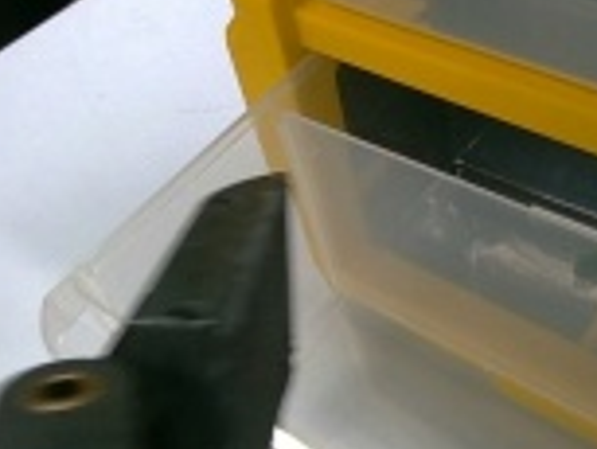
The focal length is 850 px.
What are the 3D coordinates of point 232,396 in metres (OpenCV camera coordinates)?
(-0.005, 0.015, 0.077)

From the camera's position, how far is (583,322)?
0.625 feet

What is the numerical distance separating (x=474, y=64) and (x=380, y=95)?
1.84 inches

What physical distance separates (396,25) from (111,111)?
23.5cm

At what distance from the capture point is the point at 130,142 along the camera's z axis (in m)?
0.39

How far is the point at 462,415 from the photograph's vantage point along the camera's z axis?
0.26 meters

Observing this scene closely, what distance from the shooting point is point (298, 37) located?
21.4 centimetres

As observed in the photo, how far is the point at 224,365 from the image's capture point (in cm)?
7.6

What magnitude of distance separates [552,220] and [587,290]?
2.0 centimetres

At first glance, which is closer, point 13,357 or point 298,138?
point 298,138

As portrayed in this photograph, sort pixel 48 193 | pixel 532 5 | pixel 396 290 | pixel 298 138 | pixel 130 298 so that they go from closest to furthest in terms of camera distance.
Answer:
pixel 532 5 → pixel 130 298 → pixel 298 138 → pixel 396 290 → pixel 48 193

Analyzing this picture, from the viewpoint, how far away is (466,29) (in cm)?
18.3

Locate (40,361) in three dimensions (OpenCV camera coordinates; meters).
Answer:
(-0.088, 0.047, 0.312)

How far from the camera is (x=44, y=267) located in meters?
0.34

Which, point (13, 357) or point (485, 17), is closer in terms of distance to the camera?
point (485, 17)

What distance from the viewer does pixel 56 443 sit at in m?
0.07

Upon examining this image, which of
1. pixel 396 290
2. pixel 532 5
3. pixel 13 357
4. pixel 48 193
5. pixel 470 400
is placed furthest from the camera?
pixel 48 193

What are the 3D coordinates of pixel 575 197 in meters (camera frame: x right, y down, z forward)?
(0.066, -0.007, 0.195)

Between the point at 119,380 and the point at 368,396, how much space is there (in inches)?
8.05

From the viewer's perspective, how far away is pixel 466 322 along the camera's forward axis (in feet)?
0.74

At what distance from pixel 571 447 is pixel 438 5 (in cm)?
13.6

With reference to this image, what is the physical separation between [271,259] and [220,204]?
0.01 meters

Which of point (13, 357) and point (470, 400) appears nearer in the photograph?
point (470, 400)
